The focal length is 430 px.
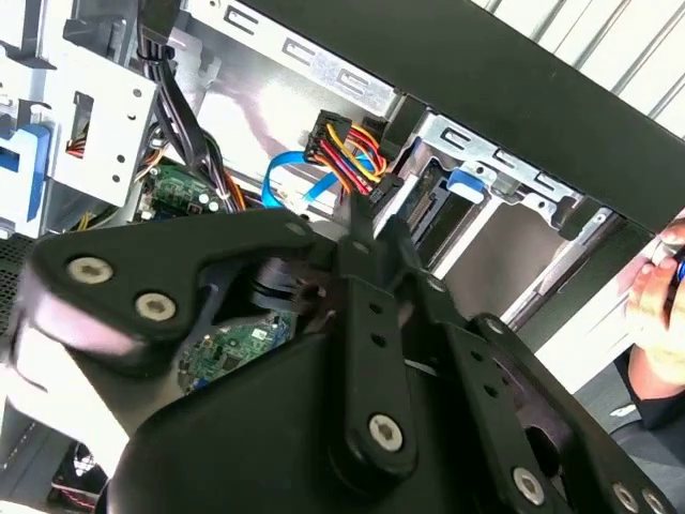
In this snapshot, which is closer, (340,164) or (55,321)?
(55,321)

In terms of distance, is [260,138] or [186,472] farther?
[260,138]

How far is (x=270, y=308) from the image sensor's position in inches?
4.57

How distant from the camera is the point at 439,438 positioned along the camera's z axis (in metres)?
0.08

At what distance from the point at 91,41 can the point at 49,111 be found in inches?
1.35

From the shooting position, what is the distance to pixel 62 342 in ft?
0.22

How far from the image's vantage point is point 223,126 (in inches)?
13.22

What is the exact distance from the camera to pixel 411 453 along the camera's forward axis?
0.07 meters

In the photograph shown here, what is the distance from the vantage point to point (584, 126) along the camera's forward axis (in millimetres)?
163

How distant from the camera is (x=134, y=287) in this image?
7.2cm

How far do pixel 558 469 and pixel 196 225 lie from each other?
0.10m

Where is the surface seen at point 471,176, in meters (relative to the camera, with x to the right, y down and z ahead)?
(0.059, -0.035, 0.193)

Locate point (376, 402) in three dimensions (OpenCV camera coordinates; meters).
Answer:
(0.006, 0.025, 0.070)

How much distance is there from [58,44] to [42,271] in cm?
13.6

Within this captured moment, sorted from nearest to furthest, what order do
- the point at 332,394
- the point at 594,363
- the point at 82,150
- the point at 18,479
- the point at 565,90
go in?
the point at 332,394 < the point at 565,90 < the point at 82,150 < the point at 18,479 < the point at 594,363

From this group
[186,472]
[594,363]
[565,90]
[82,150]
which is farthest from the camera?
[594,363]

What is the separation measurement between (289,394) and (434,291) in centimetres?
7.0

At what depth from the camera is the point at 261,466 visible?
6.0 cm

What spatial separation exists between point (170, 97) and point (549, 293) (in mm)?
206

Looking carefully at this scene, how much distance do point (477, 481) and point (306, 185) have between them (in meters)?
0.27

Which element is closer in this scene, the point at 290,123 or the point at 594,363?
the point at 290,123

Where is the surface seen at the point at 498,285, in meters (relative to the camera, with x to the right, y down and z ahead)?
(0.101, 0.020, 0.272)

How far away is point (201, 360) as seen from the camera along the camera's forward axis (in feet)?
1.47
